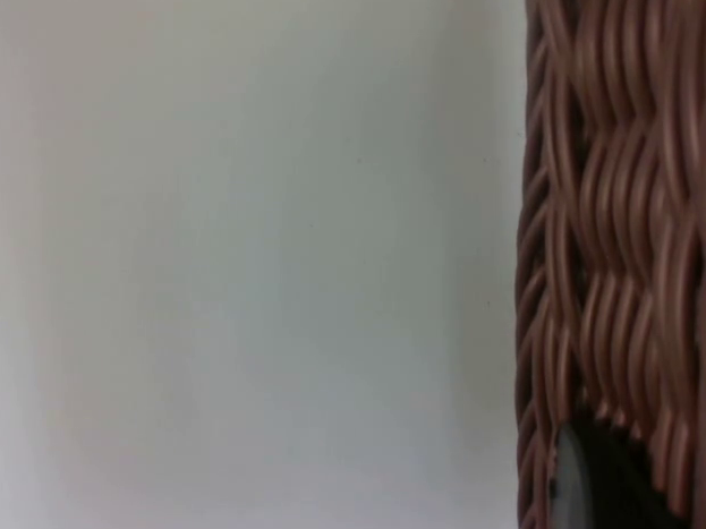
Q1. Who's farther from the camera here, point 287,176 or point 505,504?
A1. Point 505,504.

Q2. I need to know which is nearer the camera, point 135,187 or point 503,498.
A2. Point 135,187.

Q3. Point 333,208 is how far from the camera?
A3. Approximately 0.303 meters.

